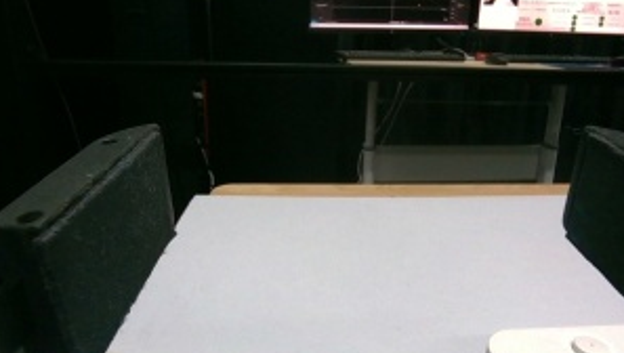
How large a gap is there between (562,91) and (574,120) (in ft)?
2.566

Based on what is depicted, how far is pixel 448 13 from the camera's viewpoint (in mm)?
1759

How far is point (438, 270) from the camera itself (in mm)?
333

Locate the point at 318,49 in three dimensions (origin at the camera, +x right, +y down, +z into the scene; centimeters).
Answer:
(3.1, -58.6, 209.2)

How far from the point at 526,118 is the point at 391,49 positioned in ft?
2.910

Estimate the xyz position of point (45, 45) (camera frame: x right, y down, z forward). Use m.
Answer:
(-0.715, -0.353, 1.245)

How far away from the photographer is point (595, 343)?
197mm

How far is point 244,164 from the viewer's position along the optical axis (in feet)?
7.587

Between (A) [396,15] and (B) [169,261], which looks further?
(A) [396,15]

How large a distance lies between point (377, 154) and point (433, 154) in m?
0.248

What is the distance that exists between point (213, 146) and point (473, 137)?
134.3cm

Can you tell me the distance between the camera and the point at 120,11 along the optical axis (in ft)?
4.820

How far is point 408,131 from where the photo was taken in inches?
93.54

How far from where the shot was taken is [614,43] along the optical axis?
2.100 meters

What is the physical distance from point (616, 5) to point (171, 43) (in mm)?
1681

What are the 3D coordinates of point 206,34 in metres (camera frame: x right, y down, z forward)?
(-0.483, -0.655, 2.116)

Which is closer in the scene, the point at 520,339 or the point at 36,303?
the point at 36,303

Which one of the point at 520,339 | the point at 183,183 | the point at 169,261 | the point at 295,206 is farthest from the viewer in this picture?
the point at 183,183

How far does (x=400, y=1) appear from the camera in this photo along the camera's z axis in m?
1.730

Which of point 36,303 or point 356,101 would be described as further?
point 356,101

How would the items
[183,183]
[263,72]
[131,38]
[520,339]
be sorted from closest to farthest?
[520,339] → [263,72] → [131,38] → [183,183]

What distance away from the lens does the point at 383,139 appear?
2.388 meters

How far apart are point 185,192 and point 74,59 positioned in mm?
555
